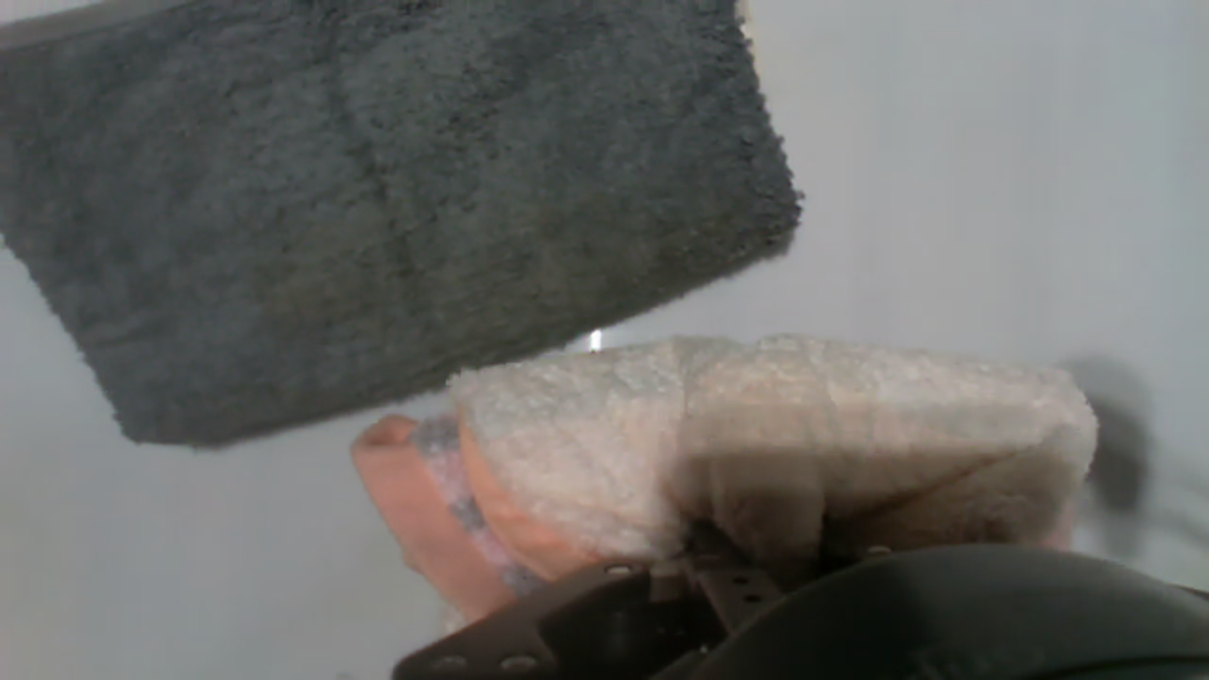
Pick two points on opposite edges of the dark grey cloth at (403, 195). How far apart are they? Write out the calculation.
Actual span ≈ 19.0 cm
Endpoints: (13, 249), (778, 144)
Apparent span = √((778 − 13)² + (249 − 144)²) = 772 px
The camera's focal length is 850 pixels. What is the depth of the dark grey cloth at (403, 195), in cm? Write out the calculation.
Distance = focal length × actual span / apparent span = 850 × 19.0 / 772 = 20.9 cm
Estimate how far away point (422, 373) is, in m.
0.232
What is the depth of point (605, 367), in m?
0.166
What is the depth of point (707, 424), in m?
0.156
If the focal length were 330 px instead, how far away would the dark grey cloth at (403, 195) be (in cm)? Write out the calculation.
Distance = focal length × actual span / apparent span = 330 × 19.0 / 772 = 8.1 cm
